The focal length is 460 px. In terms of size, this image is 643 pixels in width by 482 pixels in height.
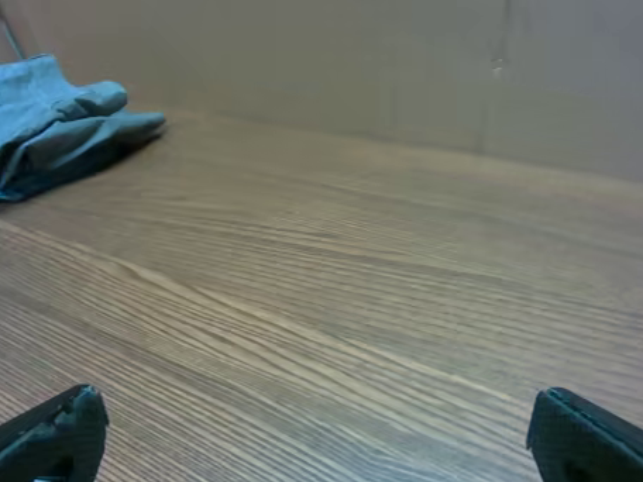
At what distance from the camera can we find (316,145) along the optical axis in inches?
25.17

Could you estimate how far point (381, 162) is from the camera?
0.591 metres

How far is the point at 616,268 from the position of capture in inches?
15.79

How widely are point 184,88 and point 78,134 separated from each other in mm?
273

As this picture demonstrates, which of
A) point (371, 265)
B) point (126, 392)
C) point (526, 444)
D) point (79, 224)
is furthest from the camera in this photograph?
point (79, 224)

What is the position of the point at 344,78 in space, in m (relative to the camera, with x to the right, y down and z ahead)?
(0.032, -0.224, 0.629)

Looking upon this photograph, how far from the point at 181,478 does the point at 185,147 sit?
0.486 meters

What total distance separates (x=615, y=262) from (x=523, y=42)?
267mm

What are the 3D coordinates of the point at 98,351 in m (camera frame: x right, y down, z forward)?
(-0.164, 0.081, 0.332)

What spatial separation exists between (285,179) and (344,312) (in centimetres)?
23.9

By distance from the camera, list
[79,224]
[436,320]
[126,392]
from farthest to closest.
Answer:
[79,224] → [436,320] → [126,392]

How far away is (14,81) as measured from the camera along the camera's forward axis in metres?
0.612

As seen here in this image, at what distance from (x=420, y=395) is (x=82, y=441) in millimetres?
245

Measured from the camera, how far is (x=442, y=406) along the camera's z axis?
0.288 meters

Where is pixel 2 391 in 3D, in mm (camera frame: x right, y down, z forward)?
(-215, 101, 303)

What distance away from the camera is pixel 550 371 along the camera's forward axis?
0.310m

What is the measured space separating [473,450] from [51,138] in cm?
51.3

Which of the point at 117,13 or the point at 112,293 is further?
the point at 117,13

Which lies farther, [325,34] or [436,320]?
[325,34]

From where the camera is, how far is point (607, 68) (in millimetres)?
493

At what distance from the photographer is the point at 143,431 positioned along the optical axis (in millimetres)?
278

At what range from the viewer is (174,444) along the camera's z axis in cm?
27.0

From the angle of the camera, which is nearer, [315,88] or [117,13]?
[315,88]
